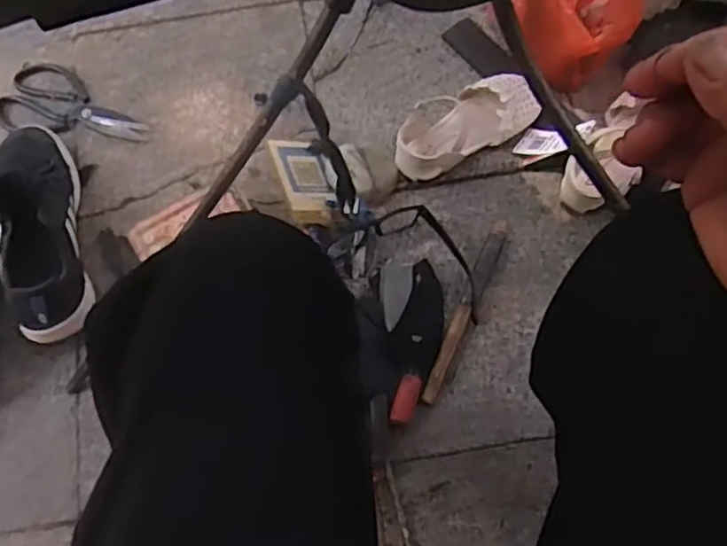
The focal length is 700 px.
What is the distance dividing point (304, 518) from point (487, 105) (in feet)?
1.880

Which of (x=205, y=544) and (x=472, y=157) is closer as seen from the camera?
(x=205, y=544)

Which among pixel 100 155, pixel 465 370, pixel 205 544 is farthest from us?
pixel 100 155

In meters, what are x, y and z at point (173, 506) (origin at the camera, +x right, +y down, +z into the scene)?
(-0.079, 0.098, 0.292)

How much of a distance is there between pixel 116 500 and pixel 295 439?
79 mm

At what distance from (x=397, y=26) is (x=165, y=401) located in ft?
2.228

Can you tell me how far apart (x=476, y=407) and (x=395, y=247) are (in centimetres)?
19.0

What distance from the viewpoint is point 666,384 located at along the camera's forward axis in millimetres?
306

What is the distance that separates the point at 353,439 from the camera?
0.332 meters

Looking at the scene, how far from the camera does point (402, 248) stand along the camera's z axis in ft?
2.495

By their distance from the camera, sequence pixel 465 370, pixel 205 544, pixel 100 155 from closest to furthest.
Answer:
pixel 205 544
pixel 465 370
pixel 100 155

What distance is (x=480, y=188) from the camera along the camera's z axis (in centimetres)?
78.2

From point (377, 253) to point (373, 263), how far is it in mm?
22

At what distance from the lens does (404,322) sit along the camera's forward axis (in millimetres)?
707

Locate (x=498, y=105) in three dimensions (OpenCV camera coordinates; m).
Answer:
(0.147, -0.181, 0.759)

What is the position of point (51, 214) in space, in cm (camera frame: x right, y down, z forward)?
(-31.7, -5.9, 71.0)

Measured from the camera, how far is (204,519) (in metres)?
0.294

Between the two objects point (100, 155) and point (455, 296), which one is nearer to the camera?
point (455, 296)

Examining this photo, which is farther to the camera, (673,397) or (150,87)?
(150,87)

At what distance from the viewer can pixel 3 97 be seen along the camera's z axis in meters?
0.850

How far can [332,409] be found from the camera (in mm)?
314

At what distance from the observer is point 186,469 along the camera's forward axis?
0.297 meters

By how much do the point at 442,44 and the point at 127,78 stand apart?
38.8 centimetres
